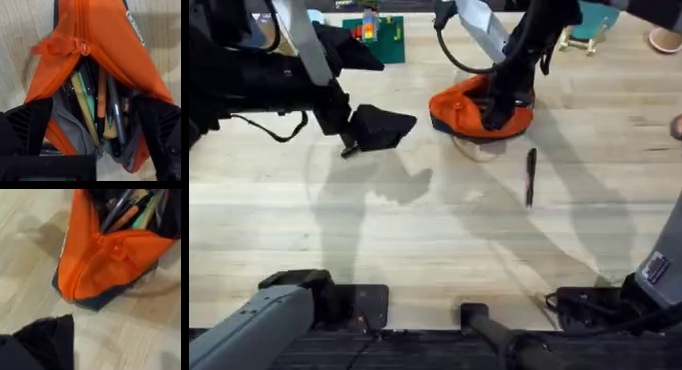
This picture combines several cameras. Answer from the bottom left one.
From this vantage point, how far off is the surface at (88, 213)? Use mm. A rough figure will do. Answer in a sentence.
It's roughly 361 millimetres from the lens.
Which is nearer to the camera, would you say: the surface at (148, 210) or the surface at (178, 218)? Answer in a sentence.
The surface at (178, 218) sits closer.
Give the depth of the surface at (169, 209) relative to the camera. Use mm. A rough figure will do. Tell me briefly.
Roughly 342 millimetres.
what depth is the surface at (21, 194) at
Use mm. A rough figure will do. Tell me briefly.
Around 492 millimetres.
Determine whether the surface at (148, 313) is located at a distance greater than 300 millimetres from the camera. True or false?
true
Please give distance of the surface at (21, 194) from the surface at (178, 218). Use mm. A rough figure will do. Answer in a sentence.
I get 268 millimetres.
